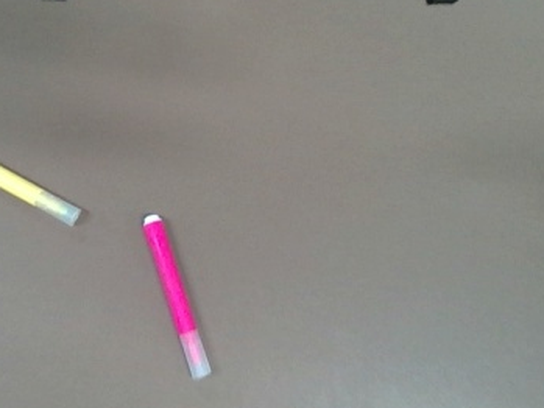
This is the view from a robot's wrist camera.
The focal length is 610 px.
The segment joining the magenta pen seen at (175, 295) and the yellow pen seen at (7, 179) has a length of 17 centimetres.
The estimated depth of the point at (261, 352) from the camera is 48 centimetres.
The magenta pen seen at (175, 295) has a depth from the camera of 47 centimetres.
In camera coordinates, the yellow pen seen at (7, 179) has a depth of 48 centimetres.
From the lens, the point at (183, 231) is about 49 centimetres away.
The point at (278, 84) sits 52 centimetres from the camera.
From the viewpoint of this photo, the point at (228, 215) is 50 centimetres away.
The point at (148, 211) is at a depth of 49 centimetres.
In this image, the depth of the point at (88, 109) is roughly 50 centimetres.
